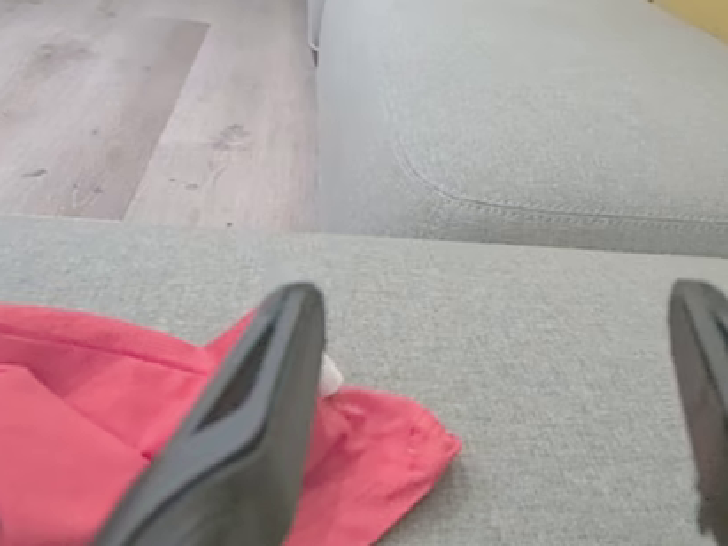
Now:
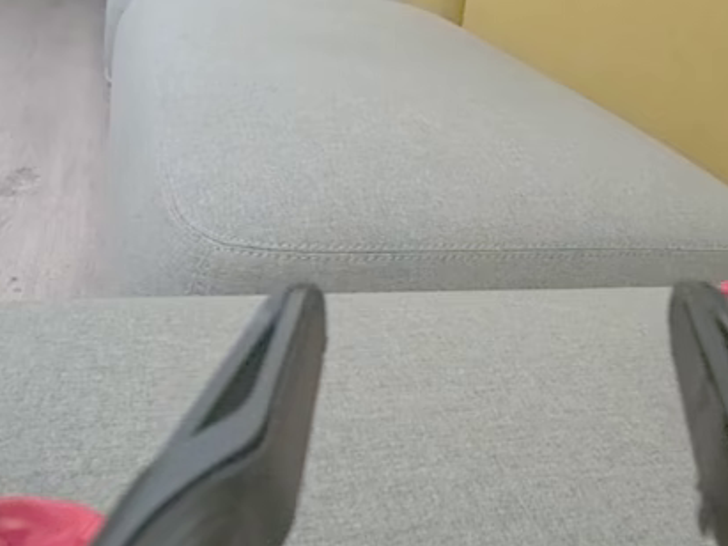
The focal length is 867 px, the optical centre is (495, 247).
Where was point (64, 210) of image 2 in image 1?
[271, 165]
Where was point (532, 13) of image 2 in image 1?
out of view
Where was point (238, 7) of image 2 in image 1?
out of view
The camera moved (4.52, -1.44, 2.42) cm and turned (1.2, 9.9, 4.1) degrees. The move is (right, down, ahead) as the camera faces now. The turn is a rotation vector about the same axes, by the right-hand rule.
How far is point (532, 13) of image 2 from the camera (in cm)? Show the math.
Same point in image 1: out of view, so can't triangulate
Depth ≈ 140.2 cm
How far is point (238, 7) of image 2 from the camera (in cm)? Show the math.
Same point in image 1: out of view, so can't triangulate
Depth ≈ 118.7 cm
